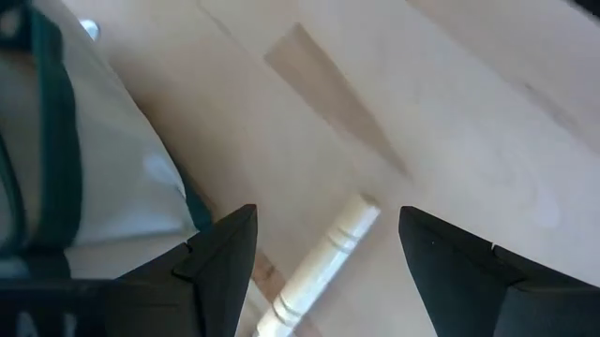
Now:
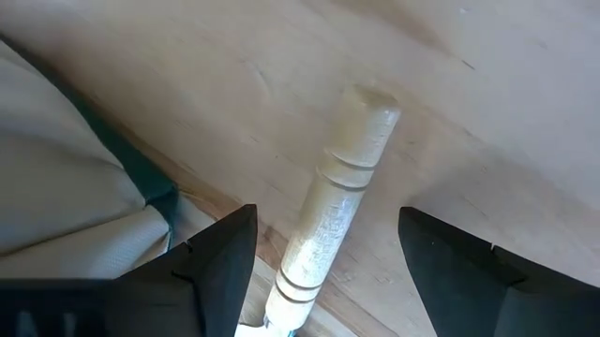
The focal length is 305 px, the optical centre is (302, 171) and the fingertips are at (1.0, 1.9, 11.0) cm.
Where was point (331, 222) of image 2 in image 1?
[324, 268]
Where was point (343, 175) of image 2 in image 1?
[339, 238]
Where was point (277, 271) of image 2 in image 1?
[273, 299]
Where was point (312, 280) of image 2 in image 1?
[300, 309]
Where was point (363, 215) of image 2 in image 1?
[343, 273]
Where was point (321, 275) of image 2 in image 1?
[307, 307]
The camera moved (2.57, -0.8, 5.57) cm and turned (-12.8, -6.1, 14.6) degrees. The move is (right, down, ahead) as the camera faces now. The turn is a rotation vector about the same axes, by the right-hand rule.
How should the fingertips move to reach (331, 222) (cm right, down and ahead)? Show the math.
Match in image 1: (324, 268)
Lens distortion: small
Corrected for the turn = (324, 268) rotated by (12.8, 6.1, -14.6) degrees = (370, 186)
Parallax in x = 370 - 331 = 39 px
Pixels from centre = 370 - 302 = 68 px
Depth = (focal length × move right - pixels from centre × move ahead) / parallax = (305 × 2.57 - 68 × 5.57) / 39 = (783.85 - 378.76) / 39 = 405.09 / 39 = 10.4 cm
Right of the camera = (x - centre x) × depth / focal length = (331 - 302) × 10.4 / 305 = 1.0 cm
Down from the camera = (y - centre y) × depth / focal length = (222 - 171) × 10.4 / 305 = 1.7 cm
Offset = (right, down, depth) - fingertips = (1.0, 1.7, 10.4) - (1.0, 1.9, 11.0) = (0.0, -0.2, -0.6) cm
Between the fingers? yes
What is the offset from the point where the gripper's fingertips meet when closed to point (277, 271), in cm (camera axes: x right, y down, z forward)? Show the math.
Match in image 1: (273, 299)
Lens distortion: small
Corrected for the turn = (273, 299) rotated by (12.8, 6.1, -14.6) degrees = (329, 224)
Parallax in x = 329 - 277 = 52 px
Pixels from centre = 329 - 302 = 27 px
Depth = (focal length × move right - pixels from centre × move ahead) / parallax = (305 × 2.57 - 27 × 5.57) / 52 = (783.85 - 150.39) / 52 = 633.46 / 52 = 12.2 cm
Right of the camera = (x - centre x) × depth / focal length = (277 - 302) × 12.2 / 305 = -1.0 cm
Down from the camera = (y - centre y) × depth / focal length = (271 - 171) × 12.2 / 305 = 4.0 cm
Offset = (right, down, depth) - fingertips = (-1.0, 4.0, 12.2) - (1.0, 1.9, 11.0) = (-2.0, 2.1, 1.2) cm
Between the fingers? no
